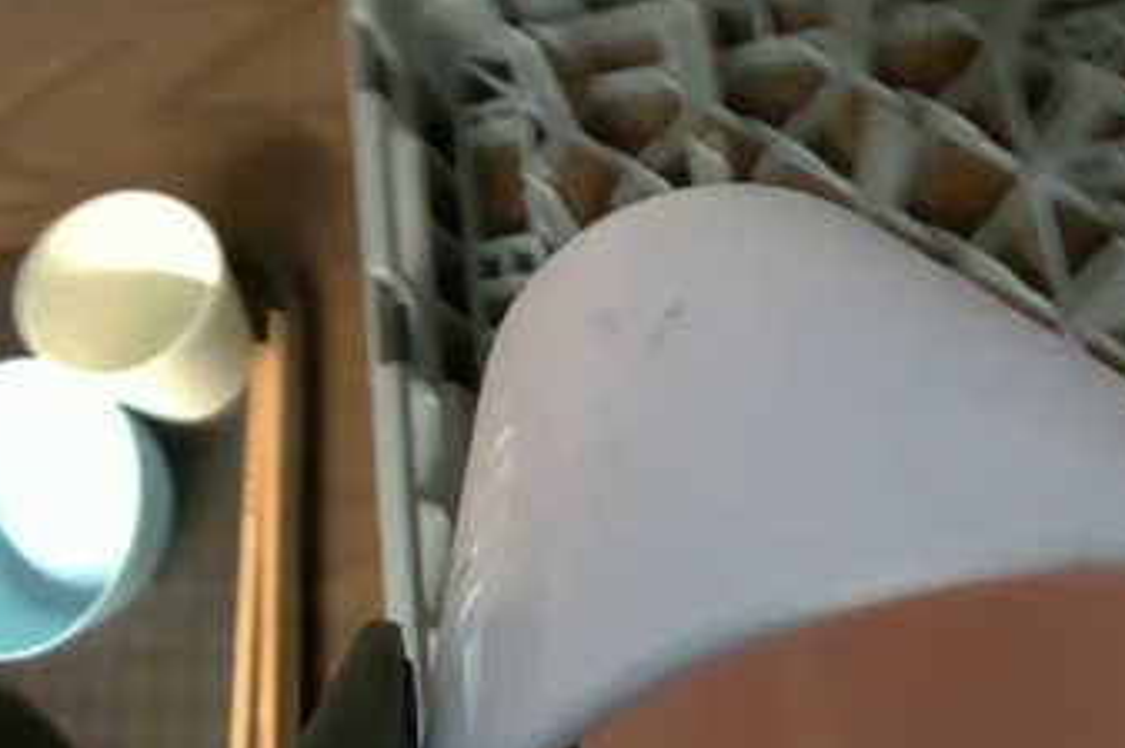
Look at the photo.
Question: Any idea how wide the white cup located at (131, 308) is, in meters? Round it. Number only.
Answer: 0.09

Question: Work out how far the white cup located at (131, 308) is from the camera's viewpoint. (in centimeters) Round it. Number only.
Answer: 42

